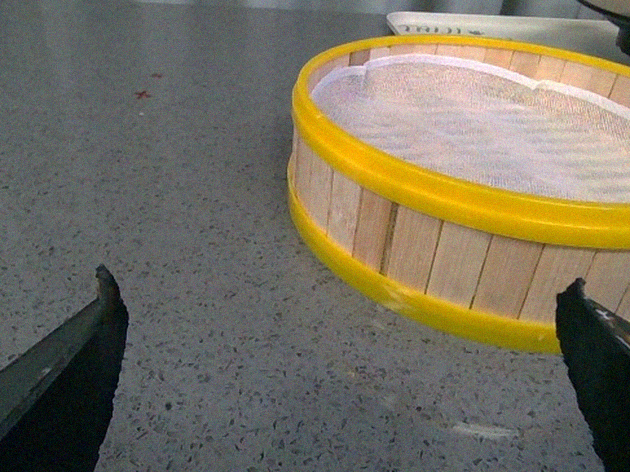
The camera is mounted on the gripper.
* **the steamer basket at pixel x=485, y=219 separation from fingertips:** 0.099 meters
